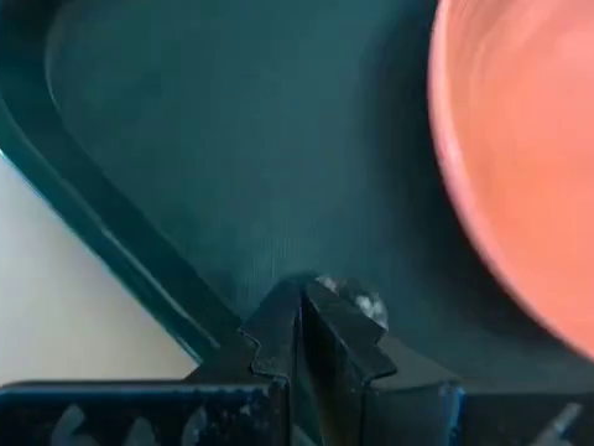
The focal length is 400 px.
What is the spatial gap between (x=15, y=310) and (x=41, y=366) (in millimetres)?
24

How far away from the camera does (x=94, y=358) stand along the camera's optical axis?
15.2cm

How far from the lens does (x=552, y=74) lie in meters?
0.185

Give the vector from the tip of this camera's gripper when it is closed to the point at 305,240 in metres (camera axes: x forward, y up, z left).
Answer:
(0.053, 0.013, -0.002)

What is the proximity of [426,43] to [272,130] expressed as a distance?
0.251 ft

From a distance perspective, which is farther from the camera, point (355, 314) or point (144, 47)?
point (144, 47)

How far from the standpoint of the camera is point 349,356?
2.61 inches

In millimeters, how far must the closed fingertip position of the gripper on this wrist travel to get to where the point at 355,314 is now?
28

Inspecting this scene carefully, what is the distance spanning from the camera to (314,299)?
91mm

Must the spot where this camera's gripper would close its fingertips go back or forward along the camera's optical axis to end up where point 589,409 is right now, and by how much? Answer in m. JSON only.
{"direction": "back", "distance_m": 0.072}

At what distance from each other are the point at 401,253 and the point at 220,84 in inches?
4.00

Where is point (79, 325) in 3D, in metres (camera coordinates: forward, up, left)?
(0.152, -0.041, 0.086)

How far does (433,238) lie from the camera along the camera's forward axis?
6.86 inches

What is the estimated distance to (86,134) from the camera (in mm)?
155

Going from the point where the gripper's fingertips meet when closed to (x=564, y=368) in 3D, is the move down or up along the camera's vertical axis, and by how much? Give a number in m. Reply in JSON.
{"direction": "down", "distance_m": 0.042}

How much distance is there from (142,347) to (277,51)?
133 mm

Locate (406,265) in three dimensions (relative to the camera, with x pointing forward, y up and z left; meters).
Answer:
(0.171, -0.018, -0.045)

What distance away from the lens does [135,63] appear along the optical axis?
160 mm

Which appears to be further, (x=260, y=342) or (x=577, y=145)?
(x=577, y=145)

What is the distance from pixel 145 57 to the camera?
16.0 cm

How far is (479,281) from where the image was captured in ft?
0.582

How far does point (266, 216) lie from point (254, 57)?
6.5 centimetres

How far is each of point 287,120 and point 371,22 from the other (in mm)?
56

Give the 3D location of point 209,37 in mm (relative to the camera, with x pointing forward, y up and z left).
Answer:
(162, 76, 36)

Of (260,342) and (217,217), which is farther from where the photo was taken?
(217,217)
